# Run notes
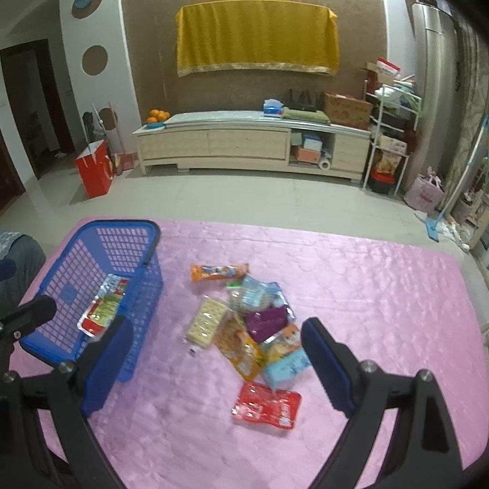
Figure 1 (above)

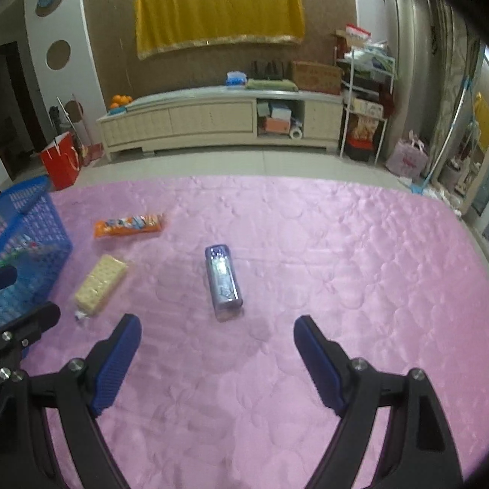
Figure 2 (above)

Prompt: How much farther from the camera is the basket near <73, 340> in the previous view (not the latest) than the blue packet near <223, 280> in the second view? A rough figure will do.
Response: 0.10 metres.

